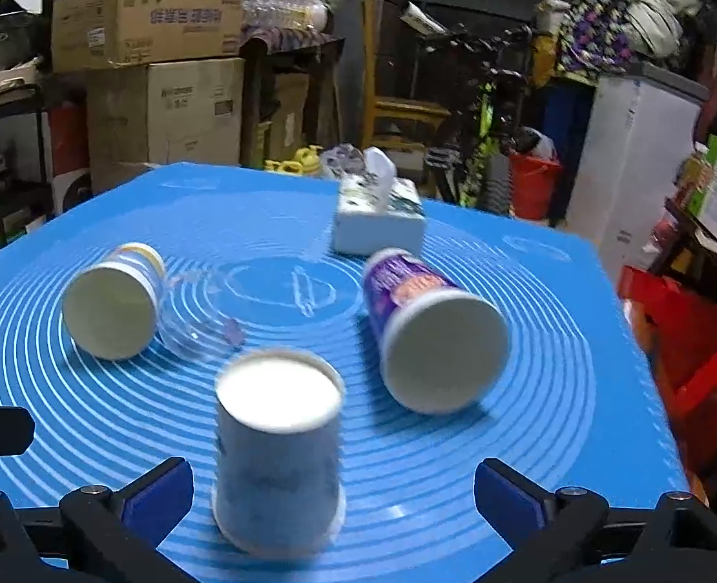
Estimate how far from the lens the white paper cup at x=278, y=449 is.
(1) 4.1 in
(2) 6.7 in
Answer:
2
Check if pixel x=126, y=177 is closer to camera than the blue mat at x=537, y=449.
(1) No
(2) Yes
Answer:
1
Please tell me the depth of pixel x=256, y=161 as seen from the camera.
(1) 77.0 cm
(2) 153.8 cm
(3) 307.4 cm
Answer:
2
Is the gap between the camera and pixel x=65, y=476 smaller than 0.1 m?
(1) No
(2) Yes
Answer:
1
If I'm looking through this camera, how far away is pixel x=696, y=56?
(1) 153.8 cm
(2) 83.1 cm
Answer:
1
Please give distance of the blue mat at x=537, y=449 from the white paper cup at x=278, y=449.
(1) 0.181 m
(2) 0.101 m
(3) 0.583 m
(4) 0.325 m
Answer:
1
